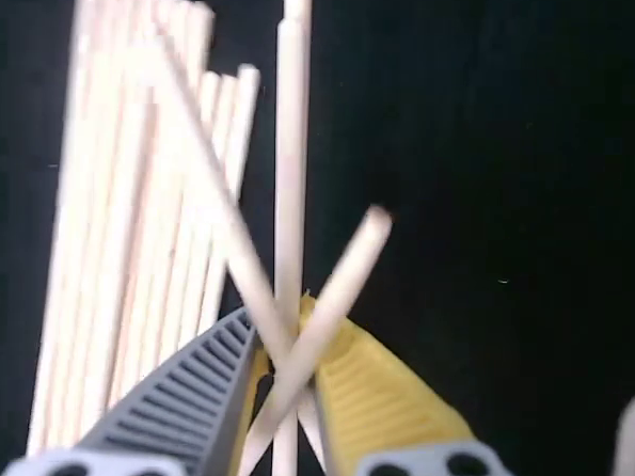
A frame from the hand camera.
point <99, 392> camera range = 164mm
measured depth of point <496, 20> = 135mm
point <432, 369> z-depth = 158mm
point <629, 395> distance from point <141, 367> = 159mm
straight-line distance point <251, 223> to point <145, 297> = 43mm
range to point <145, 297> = 157mm
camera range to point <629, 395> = 158mm
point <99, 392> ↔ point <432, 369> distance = 112mm
